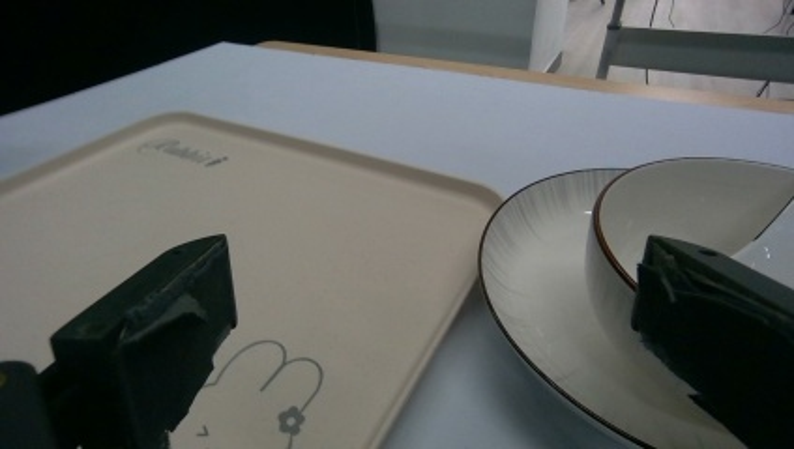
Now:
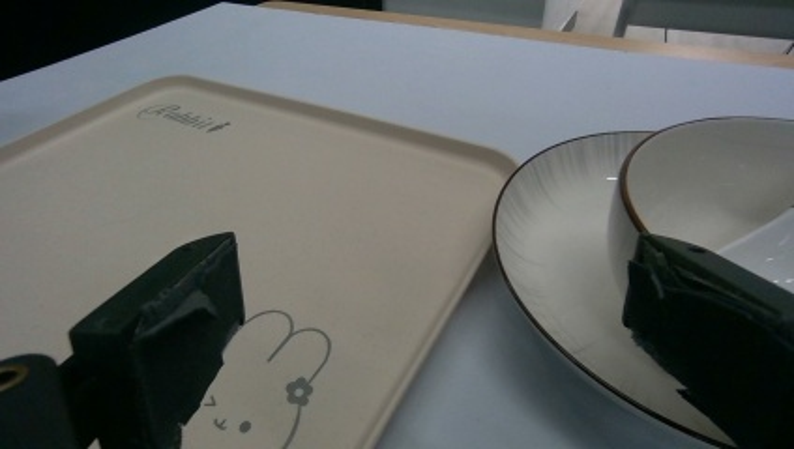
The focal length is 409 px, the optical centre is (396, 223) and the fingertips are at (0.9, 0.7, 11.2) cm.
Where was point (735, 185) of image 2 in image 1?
[703, 219]
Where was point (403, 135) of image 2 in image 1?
[394, 171]
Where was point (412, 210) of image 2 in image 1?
[403, 242]
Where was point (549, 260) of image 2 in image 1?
[533, 291]
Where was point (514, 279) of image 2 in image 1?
[498, 309]
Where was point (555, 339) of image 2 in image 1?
[538, 367]
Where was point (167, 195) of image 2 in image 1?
[164, 227]
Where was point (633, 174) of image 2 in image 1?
[607, 208]
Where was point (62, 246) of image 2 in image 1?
[60, 276]
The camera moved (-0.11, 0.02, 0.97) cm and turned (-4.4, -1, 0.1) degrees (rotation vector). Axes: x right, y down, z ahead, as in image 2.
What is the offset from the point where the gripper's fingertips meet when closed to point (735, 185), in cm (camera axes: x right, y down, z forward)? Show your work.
In image 1: (703, 219)
Lens distortion: small
With the camera's turn undone = (703, 219) rotated by (4.4, 1, -0.1) degrees = (715, 187)
Parallax in x = 715 - 735 = -20 px
Pixels from centre = 715 - 396 = 319 px
Depth = (focal length * move right - pixels from centre * move ahead) / parallax = (409 * (-0.11) - 319 * 0.97) / (-20) = (-44.99 - 309.43) / (-20) = -354.42 / (-20) = 17.7 cm
Right of the camera: about 14.9 cm
Down from the camera: about -1.7 cm
From the fingertips = (right, down, depth) - fingertips = (14.9, -1.7, 17.7) - (0.9, 0.7, 11.2) = (14.0, -2.4, 6.5) cm
Between the fingers? no
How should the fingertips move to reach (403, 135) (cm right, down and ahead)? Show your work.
In image 1: (394, 171)
Lens distortion: small
With the camera's turn undone = (394, 171) rotated by (4.4, 1, -0.1) degrees = (401, 139)
Parallax in y = 139 - 135 = 4 px, too small to triangulate
Depth by eye: about 29.8 cm
Right of the camera = (x - centre x) * depth / focal length = (403 - 396) * 29.8 / 409 = 0.5 cm
Down from the camera = (y - centre y) * depth / focal length = (135 - 223) * 29.8 / 409 = -6.4 cm
From the fingertips = (right, down, depth) - fingertips = (0.5, -6.4, 29.8) - (0.9, 0.7, 11.2) = (-0.4, -7.1, 18.6) cm
Between the fingers? no
